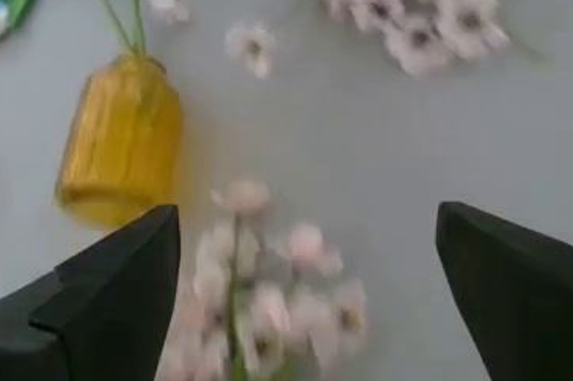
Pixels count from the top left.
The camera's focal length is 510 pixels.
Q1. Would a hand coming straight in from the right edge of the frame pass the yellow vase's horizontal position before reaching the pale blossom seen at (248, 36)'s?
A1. no

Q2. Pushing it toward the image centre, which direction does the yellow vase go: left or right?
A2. right

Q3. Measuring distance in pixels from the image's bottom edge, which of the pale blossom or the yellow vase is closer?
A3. the yellow vase

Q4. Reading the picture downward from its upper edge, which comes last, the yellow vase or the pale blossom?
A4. the yellow vase

